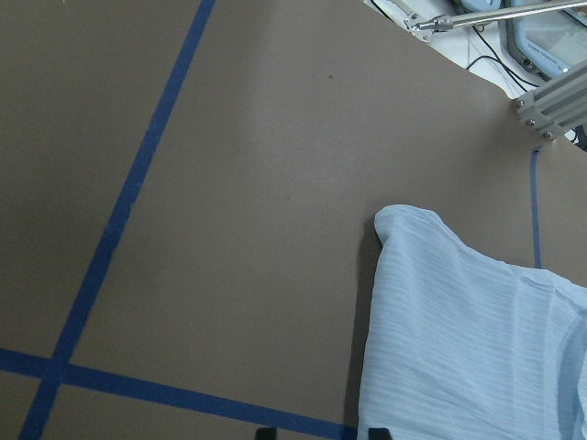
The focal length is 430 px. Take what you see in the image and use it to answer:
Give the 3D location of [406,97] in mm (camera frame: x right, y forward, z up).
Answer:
(114, 430, 126)

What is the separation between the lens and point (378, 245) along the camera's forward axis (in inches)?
13.95

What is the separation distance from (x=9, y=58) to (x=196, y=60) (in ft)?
0.40

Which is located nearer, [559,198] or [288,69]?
[288,69]

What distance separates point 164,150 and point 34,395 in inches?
6.35

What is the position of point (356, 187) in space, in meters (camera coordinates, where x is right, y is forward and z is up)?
(0.053, 0.362, 0.030)

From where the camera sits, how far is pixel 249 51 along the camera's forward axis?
35.1cm

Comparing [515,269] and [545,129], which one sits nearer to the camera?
[515,269]

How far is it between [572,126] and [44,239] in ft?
1.81

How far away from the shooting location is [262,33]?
1.193ft

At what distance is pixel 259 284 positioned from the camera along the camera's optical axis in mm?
292

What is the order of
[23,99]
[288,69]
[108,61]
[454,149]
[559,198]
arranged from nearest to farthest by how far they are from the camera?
1. [23,99]
2. [108,61]
3. [288,69]
4. [454,149]
5. [559,198]

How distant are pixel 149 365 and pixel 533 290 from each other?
370 millimetres

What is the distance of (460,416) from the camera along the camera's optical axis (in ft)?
1.10

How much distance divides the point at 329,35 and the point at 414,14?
306 millimetres

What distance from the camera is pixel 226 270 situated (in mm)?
284

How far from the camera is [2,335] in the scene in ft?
0.71

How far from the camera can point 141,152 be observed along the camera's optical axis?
0.28 metres

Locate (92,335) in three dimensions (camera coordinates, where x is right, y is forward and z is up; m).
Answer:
(-0.111, 0.235, -0.063)

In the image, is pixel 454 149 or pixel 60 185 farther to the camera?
pixel 454 149

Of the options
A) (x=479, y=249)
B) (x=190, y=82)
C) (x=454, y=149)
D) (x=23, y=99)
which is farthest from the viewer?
(x=454, y=149)

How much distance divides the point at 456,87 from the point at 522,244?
7.31 inches

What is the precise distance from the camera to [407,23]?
62.7cm
